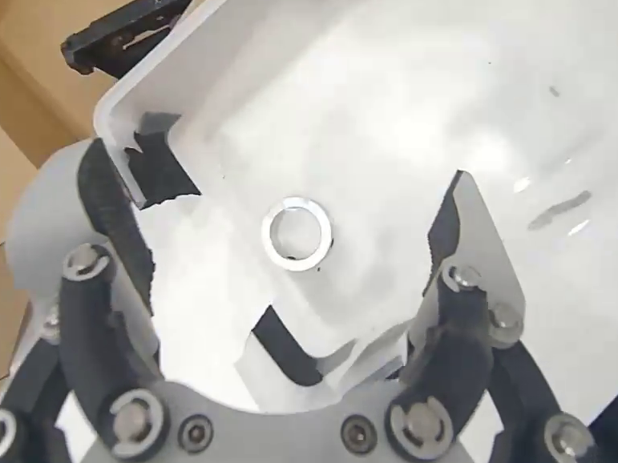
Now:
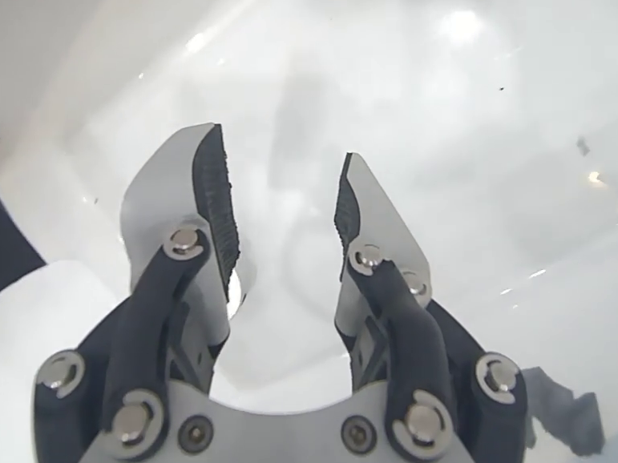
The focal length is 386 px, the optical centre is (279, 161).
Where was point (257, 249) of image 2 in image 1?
[340, 201]
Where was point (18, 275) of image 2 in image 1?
[189, 189]
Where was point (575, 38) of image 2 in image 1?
[523, 32]
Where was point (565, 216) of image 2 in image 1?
[555, 140]
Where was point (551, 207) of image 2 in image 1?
[543, 135]
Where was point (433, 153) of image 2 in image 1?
[453, 112]
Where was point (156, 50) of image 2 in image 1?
[270, 76]
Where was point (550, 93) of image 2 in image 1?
[518, 64]
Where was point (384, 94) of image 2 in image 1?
[414, 81]
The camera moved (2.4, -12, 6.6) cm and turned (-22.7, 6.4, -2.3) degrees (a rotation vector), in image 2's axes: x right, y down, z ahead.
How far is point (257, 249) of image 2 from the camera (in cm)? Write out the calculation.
Match in image 1: (340, 201)
Lens distortion: small
Corrected for the turn = (340, 201) rotated by (22.7, -6.4, 2.3) degrees = (299, 47)
Shift in y = 47 - 249 = -202 px
Pixels from centre = 47 - 161 = -114 px
Depth = (focal length · move down - pixels from centre · move ahead) / shift = (386 · (-12) - (-114) · 6.6) / (-202) = (-4632 - (-752.4)) / (-202) = -3879.6 / (-202) = 19.2 cm
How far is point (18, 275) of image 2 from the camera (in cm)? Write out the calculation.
Match in image 1: (189, 189)
Lens distortion: too large to triangulate
Depth by eye ≈ 14.8 cm
